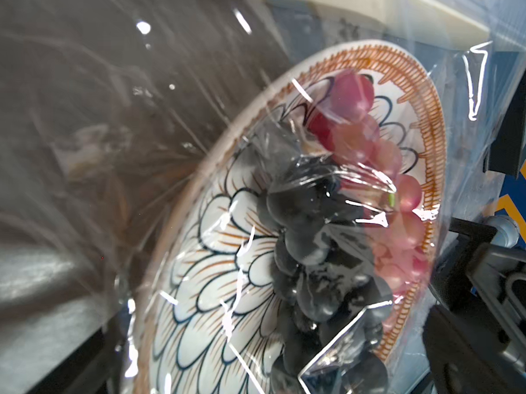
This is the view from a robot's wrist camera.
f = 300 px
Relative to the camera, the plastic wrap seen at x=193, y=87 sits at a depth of 10.8 cm.
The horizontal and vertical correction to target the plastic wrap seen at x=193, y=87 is 3.4 cm left and 6.0 cm up.
